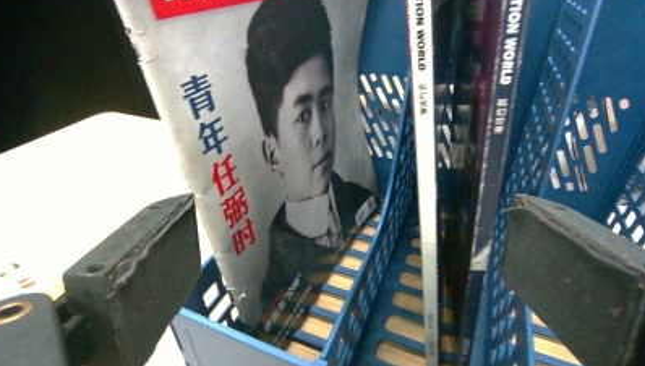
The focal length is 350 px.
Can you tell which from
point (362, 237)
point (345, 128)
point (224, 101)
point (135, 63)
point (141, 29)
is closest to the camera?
point (141, 29)

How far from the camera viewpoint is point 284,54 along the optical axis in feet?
0.70

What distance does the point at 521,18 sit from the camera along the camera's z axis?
0.10 m

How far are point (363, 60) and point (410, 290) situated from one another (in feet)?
0.68

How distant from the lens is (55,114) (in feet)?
4.80

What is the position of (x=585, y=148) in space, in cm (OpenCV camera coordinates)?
(22.0, -2.9, 29.4)

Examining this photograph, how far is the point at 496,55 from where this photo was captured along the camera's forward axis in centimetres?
10.7

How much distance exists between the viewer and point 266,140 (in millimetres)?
204

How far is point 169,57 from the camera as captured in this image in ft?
0.46

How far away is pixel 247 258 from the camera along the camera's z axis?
0.20 meters

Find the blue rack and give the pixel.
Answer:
(383,259)

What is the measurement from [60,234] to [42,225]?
31 mm

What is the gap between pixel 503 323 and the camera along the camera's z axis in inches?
7.99

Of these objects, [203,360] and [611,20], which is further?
[611,20]

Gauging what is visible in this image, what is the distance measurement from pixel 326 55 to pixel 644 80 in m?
0.23

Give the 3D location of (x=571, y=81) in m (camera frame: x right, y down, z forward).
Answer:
(0.129, -0.053, 0.183)

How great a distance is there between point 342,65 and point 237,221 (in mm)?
167

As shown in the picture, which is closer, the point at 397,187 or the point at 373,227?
the point at 397,187
